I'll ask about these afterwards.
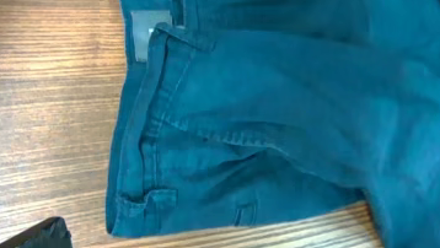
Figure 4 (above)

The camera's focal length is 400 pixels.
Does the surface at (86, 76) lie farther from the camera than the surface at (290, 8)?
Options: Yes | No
No

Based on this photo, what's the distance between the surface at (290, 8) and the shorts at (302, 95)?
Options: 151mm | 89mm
89mm

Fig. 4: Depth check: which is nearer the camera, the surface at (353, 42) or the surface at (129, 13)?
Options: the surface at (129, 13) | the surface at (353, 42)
the surface at (129, 13)

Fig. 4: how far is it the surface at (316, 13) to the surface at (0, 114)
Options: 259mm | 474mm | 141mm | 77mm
259mm

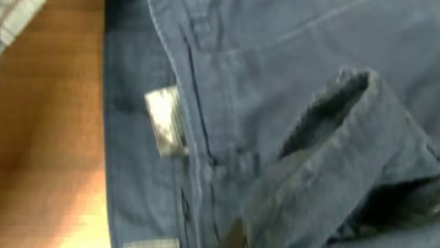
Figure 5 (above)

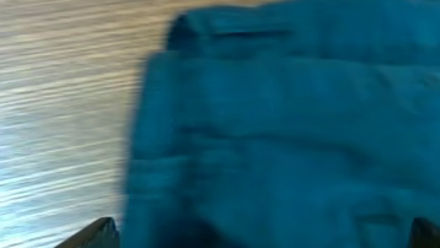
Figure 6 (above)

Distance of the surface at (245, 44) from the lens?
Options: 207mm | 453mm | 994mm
207mm

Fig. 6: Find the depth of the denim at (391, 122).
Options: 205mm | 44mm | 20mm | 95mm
205mm

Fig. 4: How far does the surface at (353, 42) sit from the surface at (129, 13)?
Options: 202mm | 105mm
202mm

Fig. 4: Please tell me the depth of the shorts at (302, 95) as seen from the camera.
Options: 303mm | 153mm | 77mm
303mm

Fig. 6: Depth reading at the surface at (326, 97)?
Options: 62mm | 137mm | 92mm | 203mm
203mm

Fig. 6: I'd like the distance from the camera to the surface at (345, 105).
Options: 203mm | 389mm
203mm

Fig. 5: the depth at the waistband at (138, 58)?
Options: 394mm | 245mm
245mm

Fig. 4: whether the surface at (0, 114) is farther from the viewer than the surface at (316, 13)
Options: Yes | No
No

